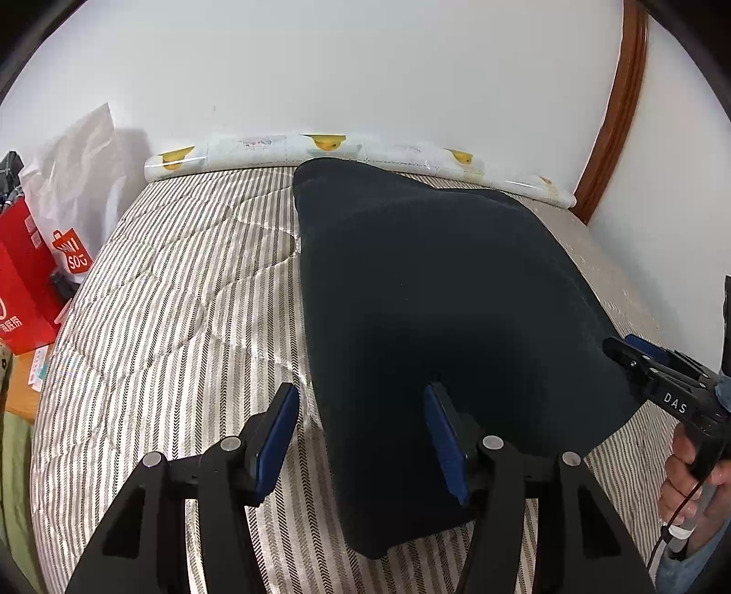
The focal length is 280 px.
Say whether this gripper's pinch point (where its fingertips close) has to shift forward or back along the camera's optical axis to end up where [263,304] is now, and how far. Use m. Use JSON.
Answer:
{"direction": "forward", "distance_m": 0.071}

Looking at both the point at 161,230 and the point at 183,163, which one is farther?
the point at 183,163

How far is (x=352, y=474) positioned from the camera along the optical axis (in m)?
0.100

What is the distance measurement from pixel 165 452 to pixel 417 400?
14.7cm

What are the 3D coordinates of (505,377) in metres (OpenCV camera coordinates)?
(0.067, 0.028, 0.119)

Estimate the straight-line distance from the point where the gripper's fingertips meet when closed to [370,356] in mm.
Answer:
21

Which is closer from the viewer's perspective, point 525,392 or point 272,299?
point 525,392

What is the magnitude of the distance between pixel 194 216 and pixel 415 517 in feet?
1.112

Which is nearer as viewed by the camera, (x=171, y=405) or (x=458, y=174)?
(x=171, y=405)

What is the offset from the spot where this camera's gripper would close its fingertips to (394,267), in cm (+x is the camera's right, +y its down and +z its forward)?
(1.6, -6.1, 1.4)

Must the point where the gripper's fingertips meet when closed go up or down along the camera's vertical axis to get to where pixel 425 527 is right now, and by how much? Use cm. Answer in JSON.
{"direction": "down", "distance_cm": 4.9}

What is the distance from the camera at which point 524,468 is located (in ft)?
0.209

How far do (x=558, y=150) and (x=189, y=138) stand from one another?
2.471 ft

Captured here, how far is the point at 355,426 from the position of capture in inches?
4.30

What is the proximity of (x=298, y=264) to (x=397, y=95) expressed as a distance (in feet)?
1.170

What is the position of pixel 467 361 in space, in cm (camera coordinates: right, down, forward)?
(4.7, 2.0, 12.1)

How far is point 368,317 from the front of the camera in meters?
0.129

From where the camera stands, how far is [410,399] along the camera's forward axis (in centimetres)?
11.2

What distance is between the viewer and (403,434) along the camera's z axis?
10.5cm

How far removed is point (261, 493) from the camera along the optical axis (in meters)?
0.062

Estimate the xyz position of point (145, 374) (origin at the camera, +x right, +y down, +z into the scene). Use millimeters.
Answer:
(-151, 40, 148)

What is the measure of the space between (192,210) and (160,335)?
0.183 meters

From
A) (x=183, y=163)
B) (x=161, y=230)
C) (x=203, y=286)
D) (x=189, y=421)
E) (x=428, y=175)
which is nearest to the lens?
(x=189, y=421)

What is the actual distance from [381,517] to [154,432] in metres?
0.141

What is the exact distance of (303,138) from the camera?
0.358 m

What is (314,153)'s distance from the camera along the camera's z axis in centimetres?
35.8

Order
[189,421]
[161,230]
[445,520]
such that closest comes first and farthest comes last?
[445,520] → [189,421] → [161,230]
